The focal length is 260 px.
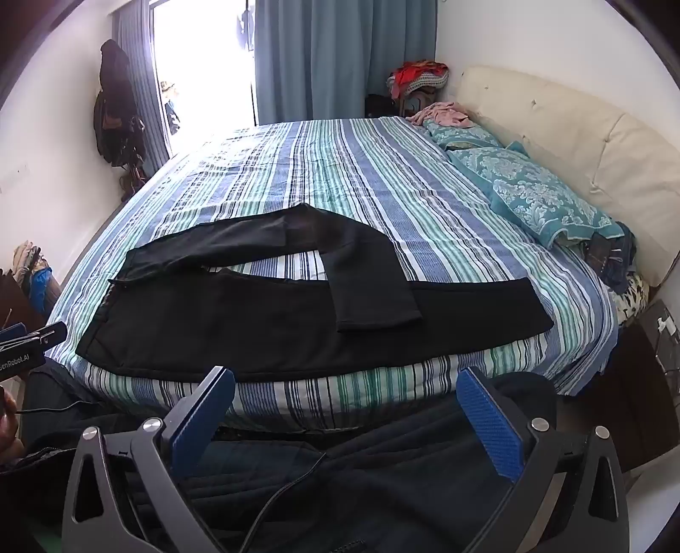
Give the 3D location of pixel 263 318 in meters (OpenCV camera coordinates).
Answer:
(-0.128, 0.041, 0.400)

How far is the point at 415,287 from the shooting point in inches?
17.58

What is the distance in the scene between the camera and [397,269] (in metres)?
0.474

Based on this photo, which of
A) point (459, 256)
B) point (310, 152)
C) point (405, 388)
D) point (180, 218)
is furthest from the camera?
point (310, 152)

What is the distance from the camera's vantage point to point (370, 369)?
0.356 metres

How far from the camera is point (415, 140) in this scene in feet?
3.821

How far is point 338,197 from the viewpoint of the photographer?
732 millimetres

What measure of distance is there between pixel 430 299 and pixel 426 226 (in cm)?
27.6

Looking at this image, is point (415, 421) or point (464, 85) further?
point (464, 85)

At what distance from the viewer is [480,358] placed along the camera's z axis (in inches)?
14.73

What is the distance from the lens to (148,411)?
32.3cm

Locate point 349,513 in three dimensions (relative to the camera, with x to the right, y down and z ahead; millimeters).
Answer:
(4, 181, 158)

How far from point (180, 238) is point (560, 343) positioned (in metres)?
0.906

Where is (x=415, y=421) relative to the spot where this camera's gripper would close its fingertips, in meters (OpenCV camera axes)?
(0.076, 0.105, 0.128)

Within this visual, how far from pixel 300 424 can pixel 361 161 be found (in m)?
0.943

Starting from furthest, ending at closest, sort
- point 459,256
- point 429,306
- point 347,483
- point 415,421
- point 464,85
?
1. point 464,85
2. point 459,256
3. point 429,306
4. point 415,421
5. point 347,483

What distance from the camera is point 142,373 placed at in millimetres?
312

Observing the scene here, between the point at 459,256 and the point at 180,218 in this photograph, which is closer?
the point at 459,256

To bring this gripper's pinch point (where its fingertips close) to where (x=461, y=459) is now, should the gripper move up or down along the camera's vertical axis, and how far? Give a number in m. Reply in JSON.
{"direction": "down", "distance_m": 0.109}

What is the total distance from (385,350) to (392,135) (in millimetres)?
1325

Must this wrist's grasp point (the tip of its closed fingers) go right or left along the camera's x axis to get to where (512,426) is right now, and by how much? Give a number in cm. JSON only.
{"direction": "right", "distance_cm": 5.3}

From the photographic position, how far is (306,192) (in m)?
0.757

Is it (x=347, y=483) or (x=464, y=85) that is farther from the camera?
(x=464, y=85)

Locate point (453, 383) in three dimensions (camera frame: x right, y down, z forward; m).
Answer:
(0.168, 0.139, 0.362)

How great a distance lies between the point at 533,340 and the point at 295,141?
1.301 metres

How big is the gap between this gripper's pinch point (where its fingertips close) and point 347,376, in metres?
0.235

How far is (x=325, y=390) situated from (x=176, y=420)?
0.962 feet
